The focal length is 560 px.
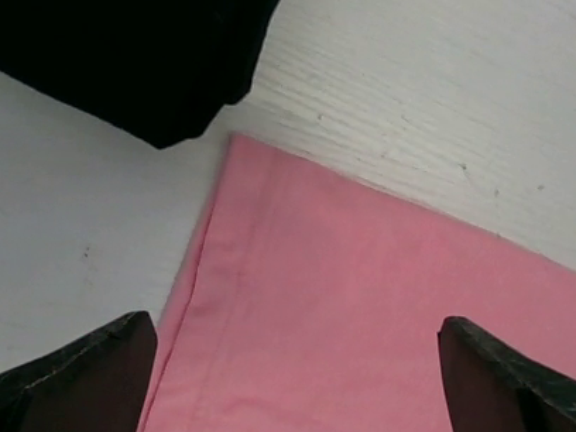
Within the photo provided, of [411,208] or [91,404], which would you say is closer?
[91,404]

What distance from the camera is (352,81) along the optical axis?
0.207 metres

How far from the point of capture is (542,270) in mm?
240

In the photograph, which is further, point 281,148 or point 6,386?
point 281,148

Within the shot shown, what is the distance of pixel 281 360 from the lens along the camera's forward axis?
229 mm

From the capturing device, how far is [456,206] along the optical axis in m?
0.226

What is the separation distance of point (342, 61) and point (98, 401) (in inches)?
5.66

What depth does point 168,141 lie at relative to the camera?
18.6cm

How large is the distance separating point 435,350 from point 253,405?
84 mm

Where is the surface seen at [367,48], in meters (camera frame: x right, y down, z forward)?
(0.029, -0.060, 0.205)

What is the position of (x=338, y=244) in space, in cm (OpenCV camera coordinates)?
(2.0, 1.2, 22.1)

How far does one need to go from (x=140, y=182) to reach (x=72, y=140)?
26 millimetres

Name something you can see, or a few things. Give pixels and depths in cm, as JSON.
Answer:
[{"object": "black t-shirt", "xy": [84, 6], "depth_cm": 16.4}]

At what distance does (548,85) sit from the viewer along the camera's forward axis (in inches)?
8.64

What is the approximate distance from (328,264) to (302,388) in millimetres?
57

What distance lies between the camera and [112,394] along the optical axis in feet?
0.394

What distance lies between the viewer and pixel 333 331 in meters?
0.230

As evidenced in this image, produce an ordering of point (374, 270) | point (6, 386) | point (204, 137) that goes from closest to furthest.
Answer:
point (6, 386) < point (204, 137) < point (374, 270)
